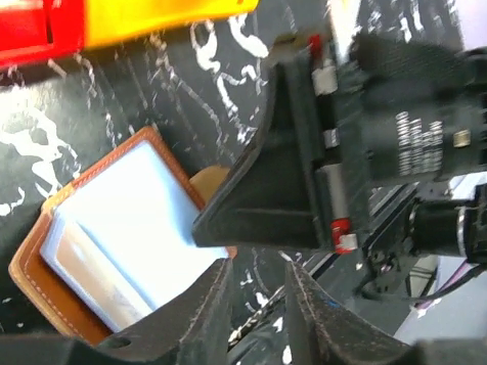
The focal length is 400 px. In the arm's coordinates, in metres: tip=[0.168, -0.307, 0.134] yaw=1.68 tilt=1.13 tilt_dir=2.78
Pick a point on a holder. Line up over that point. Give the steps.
Holder: pixel (118, 242)
Spot straight below the gripper: (132, 261)
Offset right in the picture ~ -0.008 m
Offset up in the picture ~ 0.010 m
Picture right, in the arm's axes = (cos(yaw), sin(yaw)) = (cos(1.68), sin(1.68)) = (-0.109, 0.994)
Picture up, in the arm's axes = (-sin(yaw), cos(yaw)) = (-0.994, -0.109)
Move = offset right * picture right + offset up * picture up = -0.008 * (-0.109, 0.994) + 0.010 * (-0.994, -0.109) = (-0.009, -0.009) m
Target = tip + move = (0.168, -0.307) + (-0.009, -0.009) = (0.159, -0.316) m
Length of the move = sqrt((-0.009)**2 + (-0.009)**2) = 0.013 m
Lined up to begin with (within 0.02 m)? 0.013 < 0.02, so yes
